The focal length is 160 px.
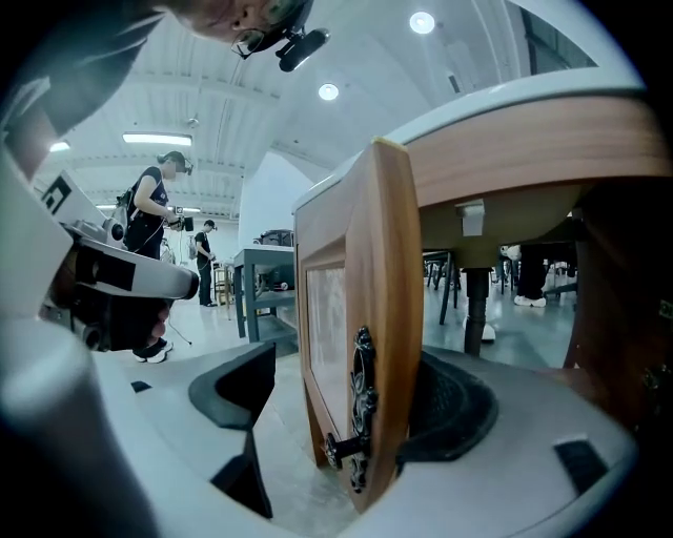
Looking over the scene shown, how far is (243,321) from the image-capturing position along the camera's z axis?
130.9cm

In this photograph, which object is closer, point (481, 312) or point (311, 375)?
point (481, 312)

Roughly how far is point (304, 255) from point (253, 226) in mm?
2960

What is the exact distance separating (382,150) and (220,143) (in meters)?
3.382

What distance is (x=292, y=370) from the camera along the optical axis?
0.848m

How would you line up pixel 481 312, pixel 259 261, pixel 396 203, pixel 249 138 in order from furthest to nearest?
pixel 249 138
pixel 259 261
pixel 481 312
pixel 396 203

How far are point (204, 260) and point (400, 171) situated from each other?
3.425 meters

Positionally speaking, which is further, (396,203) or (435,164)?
(435,164)

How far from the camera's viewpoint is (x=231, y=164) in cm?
254.7

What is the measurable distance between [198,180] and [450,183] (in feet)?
14.896

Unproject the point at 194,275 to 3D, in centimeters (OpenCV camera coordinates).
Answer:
(-11.8, 1.0, 10.5)

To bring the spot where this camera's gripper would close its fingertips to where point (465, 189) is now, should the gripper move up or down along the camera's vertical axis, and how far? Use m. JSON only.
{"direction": "up", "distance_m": 0.110}

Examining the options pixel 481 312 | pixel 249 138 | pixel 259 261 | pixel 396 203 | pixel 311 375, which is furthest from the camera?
pixel 249 138

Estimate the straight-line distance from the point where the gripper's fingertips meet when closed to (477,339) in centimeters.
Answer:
28.9

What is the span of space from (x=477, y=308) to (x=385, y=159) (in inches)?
11.50

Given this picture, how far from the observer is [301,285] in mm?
294

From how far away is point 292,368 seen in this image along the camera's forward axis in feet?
2.864

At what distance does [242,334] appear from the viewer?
1290mm

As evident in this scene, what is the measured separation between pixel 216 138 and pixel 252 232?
1786 millimetres

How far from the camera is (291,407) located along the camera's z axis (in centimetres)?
55.9

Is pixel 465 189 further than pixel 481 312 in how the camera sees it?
No

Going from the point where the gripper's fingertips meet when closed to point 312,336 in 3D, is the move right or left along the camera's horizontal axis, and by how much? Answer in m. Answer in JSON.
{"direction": "left", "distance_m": 0.038}

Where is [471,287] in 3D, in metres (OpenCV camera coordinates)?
(0.231, 0.041, 0.226)

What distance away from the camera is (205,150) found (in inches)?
77.81

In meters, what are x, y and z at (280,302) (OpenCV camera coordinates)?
(-0.345, 0.234, 0.918)

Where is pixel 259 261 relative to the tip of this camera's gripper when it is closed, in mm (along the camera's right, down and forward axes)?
(-442, -67, 756)

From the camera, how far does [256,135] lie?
1.982m
